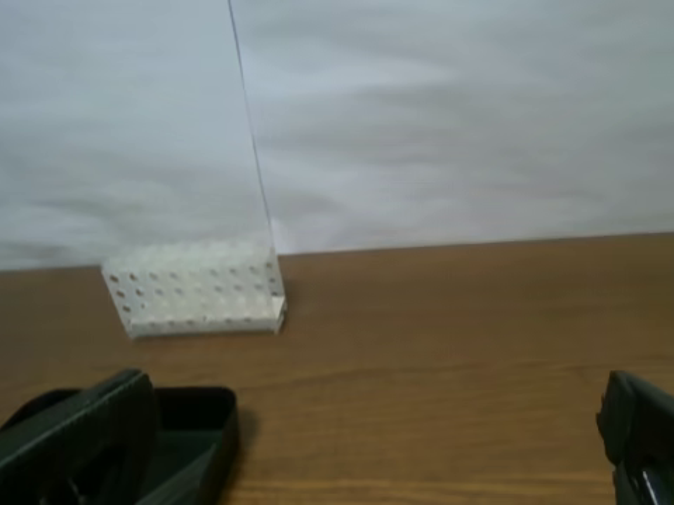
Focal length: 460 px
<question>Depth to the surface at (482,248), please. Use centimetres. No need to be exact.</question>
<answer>About 63 cm</answer>
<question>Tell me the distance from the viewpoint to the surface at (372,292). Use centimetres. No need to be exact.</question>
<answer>About 57 cm</answer>
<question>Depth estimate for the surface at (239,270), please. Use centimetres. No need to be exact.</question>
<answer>About 49 cm</answer>
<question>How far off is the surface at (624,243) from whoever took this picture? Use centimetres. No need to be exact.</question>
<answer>About 59 cm</answer>
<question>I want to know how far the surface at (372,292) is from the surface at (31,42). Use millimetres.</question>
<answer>About 522 mm</answer>
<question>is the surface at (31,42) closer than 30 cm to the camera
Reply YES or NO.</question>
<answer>NO</answer>
